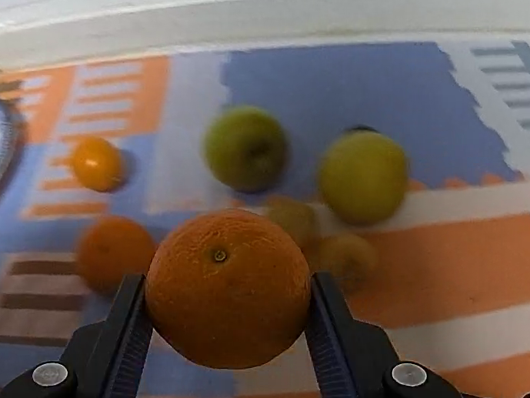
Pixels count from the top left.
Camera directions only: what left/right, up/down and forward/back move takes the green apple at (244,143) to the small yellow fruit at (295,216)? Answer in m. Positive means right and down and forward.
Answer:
0.025, 0.037, -0.023
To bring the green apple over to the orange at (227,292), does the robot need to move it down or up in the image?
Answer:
down
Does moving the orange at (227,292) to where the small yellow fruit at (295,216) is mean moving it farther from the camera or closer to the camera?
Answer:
farther
